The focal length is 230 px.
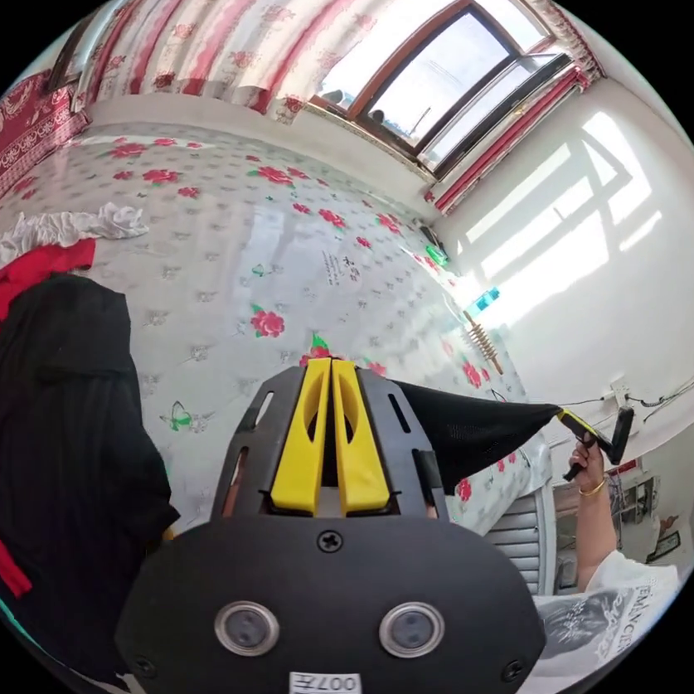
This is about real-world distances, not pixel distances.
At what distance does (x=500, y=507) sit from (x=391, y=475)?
3.740 ft

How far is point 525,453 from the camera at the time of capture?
1.064 meters

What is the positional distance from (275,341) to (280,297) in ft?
0.504

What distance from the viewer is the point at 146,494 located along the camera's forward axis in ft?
0.681

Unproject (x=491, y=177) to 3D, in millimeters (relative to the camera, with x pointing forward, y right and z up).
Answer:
(1438, 1218, 1433)

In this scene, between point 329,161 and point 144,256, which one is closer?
point 144,256

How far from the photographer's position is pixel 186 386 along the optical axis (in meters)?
0.394

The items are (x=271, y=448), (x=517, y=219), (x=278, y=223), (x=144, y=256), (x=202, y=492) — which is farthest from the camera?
(x=517, y=219)

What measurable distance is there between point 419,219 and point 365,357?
5.974ft

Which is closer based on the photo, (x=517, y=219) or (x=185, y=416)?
(x=185, y=416)

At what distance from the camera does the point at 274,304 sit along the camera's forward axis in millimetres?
623

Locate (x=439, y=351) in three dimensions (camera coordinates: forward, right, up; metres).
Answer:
(0.994, 0.410, -0.015)

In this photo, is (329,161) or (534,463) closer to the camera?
(534,463)

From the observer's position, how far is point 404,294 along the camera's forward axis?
106.4 cm

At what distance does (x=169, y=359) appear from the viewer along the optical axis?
398mm

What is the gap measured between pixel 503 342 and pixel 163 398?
184.8cm

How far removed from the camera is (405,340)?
2.899 ft

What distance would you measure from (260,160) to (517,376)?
7.008 feet

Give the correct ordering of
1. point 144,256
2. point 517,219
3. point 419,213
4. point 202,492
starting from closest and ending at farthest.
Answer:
point 202,492 → point 144,256 → point 517,219 → point 419,213

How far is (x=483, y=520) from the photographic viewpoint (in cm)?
64.2

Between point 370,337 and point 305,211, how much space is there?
0.695 metres

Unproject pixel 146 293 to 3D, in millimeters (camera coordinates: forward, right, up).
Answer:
(424, -477, 135)

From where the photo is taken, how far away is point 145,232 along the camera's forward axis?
485mm
